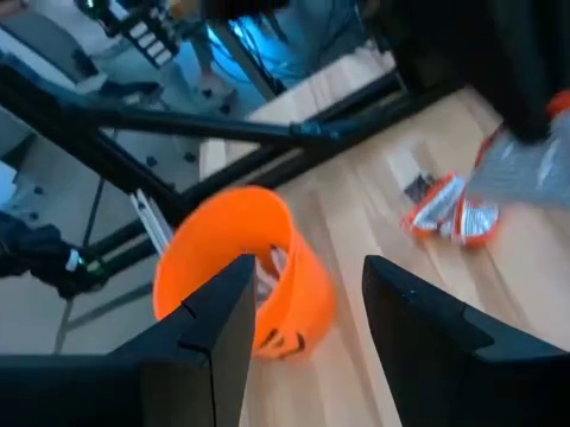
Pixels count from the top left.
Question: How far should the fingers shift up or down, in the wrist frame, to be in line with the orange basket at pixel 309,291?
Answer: 0.119 m down.

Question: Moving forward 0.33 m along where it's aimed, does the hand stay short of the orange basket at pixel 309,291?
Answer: No

